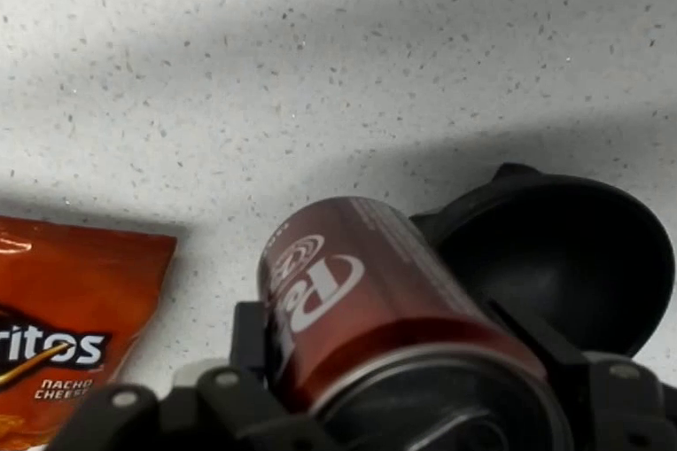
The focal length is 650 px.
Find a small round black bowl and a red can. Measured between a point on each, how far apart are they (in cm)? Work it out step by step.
Small round black bowl: at (551, 244), depth ≈ 29.4 cm
Red can: at (398, 367), depth ≈ 11.4 cm
Offset in the image plane ≈ 11.2 cm
Depth offset = 29.4 − 11.4 = 18.0 cm
Straight-line distance = √(offset in the image plane² + depth offset²) = √(11.2² + 18.0²) = 21.2 cm
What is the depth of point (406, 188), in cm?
30.9
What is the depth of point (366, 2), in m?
0.264
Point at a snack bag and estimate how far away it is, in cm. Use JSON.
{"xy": [16, 298], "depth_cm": 27.8}
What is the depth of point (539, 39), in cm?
27.5
